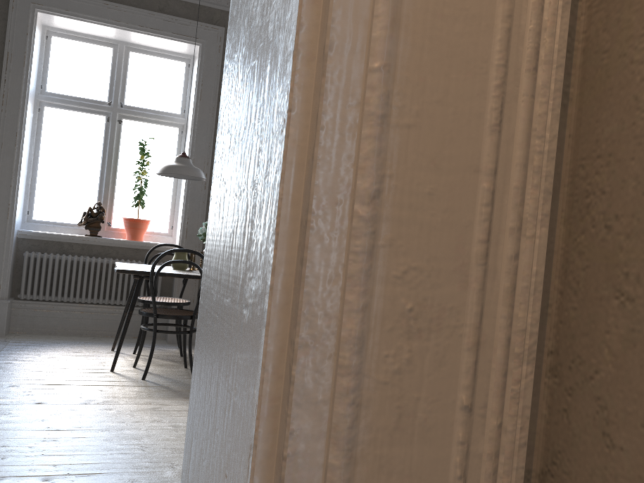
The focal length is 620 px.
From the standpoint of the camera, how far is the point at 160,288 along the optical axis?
5.93 m

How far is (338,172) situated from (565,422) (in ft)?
0.92

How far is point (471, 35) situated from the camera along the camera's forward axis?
462 millimetres

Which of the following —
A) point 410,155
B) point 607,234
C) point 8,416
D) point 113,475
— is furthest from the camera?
point 8,416

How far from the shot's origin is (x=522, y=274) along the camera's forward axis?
48 cm

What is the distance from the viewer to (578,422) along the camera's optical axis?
488 mm

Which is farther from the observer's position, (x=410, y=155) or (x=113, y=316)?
(x=113, y=316)

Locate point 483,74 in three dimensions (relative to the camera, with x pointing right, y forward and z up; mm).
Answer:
(122, 466, 126)

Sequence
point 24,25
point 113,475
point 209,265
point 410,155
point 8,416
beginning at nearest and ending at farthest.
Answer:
point 410,155, point 209,265, point 113,475, point 8,416, point 24,25

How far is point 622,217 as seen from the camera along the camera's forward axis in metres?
0.46

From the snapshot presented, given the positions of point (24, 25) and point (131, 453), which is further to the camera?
point (24, 25)

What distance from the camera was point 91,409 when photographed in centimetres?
352

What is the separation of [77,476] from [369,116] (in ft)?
8.49

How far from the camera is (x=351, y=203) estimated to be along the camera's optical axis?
1.45 feet

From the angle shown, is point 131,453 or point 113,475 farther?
point 131,453

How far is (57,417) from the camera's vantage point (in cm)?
333

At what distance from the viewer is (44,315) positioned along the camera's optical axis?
571cm

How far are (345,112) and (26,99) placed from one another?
5.72 m

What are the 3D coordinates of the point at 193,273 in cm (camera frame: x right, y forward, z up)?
(-96, 475, -24)

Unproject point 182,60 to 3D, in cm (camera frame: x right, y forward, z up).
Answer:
(-136, 622, 177)

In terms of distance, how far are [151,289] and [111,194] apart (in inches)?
81.1

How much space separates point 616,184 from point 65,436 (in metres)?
3.11

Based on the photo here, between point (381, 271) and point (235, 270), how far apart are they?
18 centimetres
